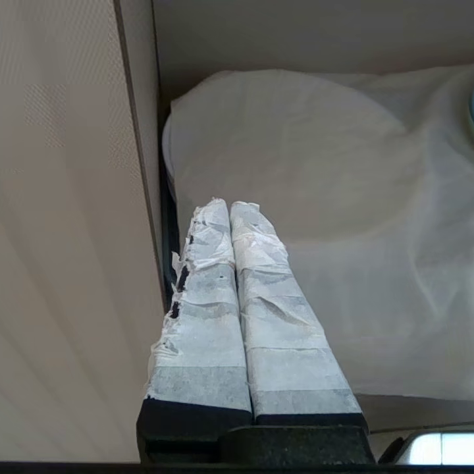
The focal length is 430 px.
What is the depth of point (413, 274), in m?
0.345
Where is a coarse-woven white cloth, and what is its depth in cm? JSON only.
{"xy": [453, 264], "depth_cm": 34.8}
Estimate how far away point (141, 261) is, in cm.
25.9
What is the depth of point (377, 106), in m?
0.450
